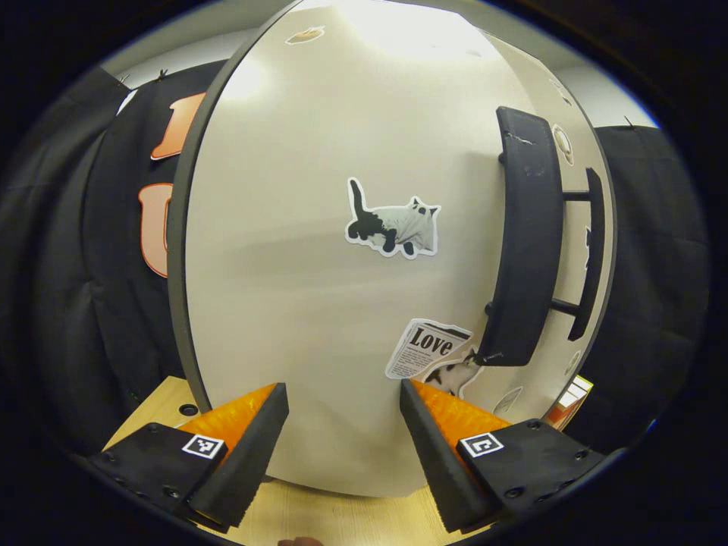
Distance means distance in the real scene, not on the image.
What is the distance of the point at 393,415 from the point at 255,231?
0.17 m

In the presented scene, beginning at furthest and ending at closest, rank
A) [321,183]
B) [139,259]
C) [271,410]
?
1. [139,259]
2. [321,183]
3. [271,410]

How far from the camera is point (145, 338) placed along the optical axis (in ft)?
1.76

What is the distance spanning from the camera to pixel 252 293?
5.31 inches

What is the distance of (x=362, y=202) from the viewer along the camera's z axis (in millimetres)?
126

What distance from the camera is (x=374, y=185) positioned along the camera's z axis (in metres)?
0.12

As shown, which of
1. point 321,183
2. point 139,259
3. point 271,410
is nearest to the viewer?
point 271,410

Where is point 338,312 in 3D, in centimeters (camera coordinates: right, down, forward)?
(-1.4, 2.5, 13.6)

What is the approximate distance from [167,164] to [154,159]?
7.0cm

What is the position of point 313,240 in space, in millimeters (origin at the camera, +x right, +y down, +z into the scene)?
(-27, -20, 130)

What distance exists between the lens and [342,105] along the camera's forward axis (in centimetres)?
11.7

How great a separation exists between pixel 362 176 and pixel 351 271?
6.1 centimetres

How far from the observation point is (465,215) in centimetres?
12.5

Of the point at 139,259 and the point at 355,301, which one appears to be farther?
the point at 139,259

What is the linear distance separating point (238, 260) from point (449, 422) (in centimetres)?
15.1

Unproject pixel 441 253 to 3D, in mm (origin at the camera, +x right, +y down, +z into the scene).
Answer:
(43, -12, 129)

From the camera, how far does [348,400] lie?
14.5cm

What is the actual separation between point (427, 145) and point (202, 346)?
214mm

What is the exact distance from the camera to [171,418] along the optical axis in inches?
13.72

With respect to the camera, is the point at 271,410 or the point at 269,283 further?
the point at 269,283

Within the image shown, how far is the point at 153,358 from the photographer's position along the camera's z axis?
1.830 feet

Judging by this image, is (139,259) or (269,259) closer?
(269,259)

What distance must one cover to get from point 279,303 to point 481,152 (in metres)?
0.16
